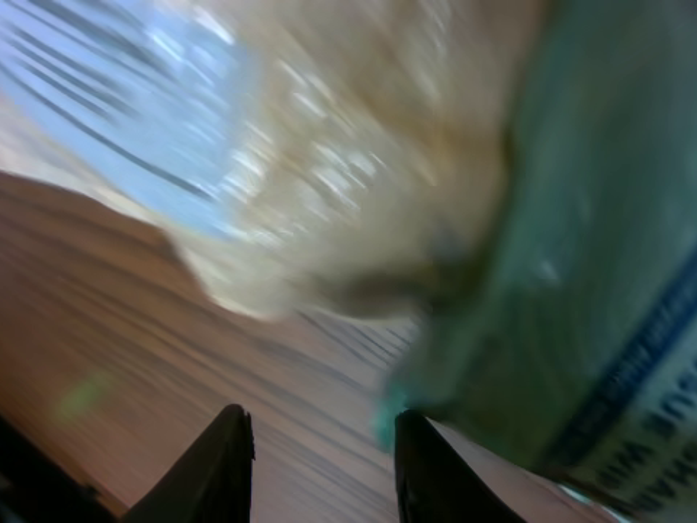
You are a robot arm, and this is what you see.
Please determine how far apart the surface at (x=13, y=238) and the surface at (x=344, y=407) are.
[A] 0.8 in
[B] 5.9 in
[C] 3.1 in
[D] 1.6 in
B
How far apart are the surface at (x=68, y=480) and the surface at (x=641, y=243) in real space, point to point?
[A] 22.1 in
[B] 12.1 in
B
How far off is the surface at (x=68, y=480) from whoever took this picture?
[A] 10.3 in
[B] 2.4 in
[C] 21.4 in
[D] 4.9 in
A
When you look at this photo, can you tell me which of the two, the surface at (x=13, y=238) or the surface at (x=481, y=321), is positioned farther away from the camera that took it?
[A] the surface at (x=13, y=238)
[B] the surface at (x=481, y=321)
A
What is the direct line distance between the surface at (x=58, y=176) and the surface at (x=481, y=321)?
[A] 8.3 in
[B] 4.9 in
B
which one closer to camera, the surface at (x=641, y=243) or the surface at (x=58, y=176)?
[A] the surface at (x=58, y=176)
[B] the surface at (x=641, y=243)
B
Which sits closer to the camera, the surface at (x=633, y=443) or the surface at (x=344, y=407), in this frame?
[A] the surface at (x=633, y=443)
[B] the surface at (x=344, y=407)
A
